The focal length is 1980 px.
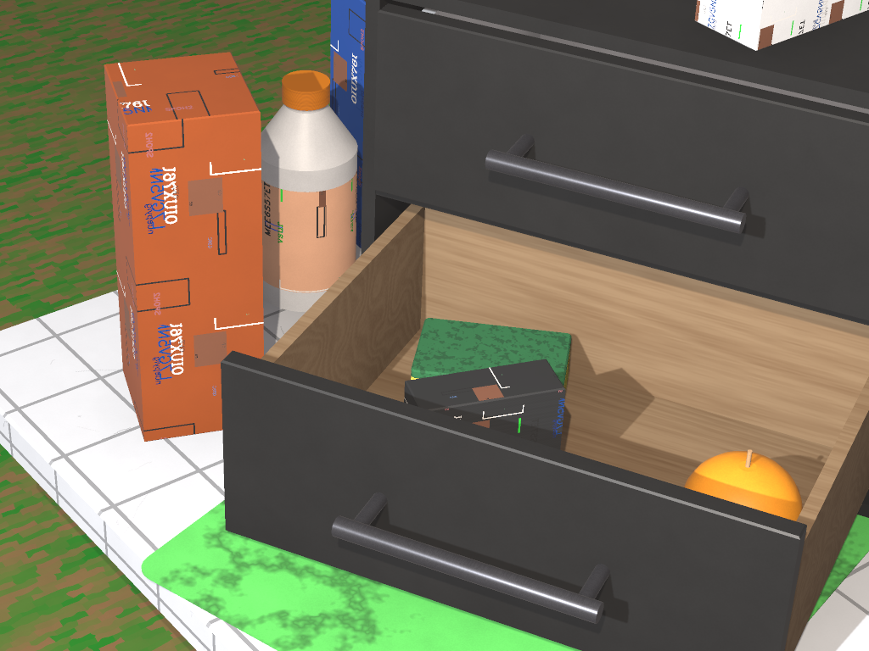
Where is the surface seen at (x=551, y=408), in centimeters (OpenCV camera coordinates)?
(6.3, 4.5, 106.8)

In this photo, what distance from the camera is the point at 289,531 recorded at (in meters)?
1.06

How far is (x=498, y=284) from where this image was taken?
121.1 cm

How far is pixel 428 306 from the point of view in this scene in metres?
1.24

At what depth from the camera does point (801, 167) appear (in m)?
1.02

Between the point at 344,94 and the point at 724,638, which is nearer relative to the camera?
the point at 724,638

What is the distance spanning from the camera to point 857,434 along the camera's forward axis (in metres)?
1.03

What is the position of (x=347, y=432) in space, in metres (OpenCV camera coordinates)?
(-0.044, 0.055, 1.009)

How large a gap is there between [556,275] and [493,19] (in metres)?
0.18

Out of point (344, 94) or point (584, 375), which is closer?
point (584, 375)

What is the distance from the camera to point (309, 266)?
1.27 metres

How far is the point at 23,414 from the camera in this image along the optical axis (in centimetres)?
118.4

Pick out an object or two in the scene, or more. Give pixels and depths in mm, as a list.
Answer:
- box (184, 233): 1096 mm

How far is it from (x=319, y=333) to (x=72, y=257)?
5.413 ft

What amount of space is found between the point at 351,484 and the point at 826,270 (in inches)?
10.81

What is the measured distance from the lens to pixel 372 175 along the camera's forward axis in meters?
1.16

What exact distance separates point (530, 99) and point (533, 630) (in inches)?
11.19

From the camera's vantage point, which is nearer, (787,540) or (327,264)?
(787,540)
